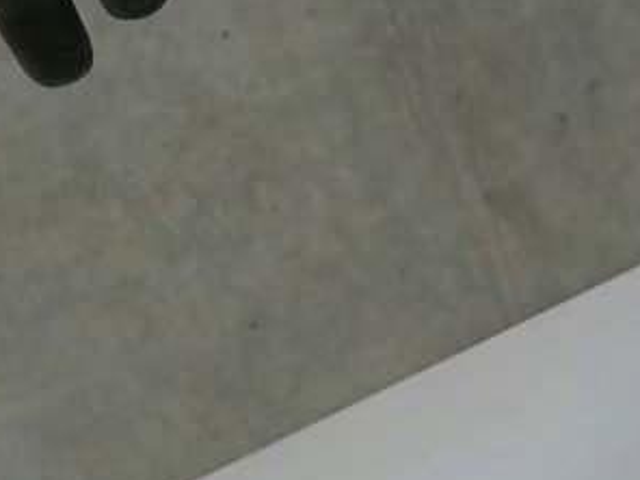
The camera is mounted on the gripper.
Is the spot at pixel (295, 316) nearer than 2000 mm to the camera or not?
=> Yes
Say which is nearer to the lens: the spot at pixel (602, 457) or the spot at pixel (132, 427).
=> The spot at pixel (602, 457)
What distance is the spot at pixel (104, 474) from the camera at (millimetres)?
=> About 694 mm
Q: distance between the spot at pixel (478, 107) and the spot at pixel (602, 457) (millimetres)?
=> About 320 mm
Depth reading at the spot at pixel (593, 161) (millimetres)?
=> About 723 mm
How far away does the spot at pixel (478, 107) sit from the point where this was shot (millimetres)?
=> About 698 mm
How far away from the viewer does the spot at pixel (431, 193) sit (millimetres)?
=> About 703 mm
